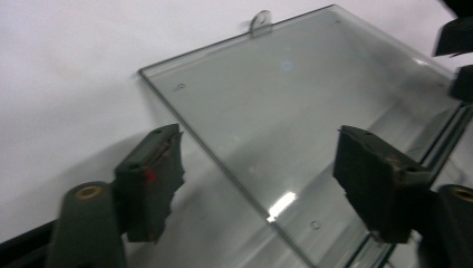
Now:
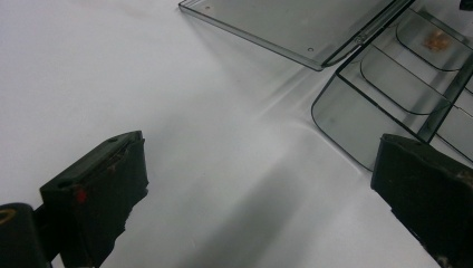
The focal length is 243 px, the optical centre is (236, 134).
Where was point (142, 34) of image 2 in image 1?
[69, 109]
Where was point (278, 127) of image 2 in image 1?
out of view
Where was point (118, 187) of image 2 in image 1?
on the gripper
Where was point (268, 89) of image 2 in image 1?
[241, 234]
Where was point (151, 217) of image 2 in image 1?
out of view
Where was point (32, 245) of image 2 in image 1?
on the gripper
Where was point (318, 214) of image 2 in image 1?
out of view
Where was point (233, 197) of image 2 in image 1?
out of view
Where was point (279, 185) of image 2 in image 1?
out of view
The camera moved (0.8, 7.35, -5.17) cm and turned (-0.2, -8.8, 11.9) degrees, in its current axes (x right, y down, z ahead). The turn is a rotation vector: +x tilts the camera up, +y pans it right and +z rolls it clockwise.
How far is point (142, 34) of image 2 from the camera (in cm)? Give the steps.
Same point in image 1: (69, 109)
Lens distortion: small
Corrected for the turn = (69, 109) rotated by (0.2, 8.8, -11.9) degrees = (117, 139)
Parallax in y = 139 - 34 = 105 px
Pixels from centre = 139 - 134 = 5 px
Depth = (focal length × move down - pixels from centre × move ahead) / parallax = (243 × 7.35 - 5 × (-5.17)) / 105 = (1786.05 - (-25.85)) / 105 = 1811.9 / 105 = 17.3 cm
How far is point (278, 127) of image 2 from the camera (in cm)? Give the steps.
Same point in image 1: out of view, so can't triangulate
Estimated depth ≈ 15.2 cm
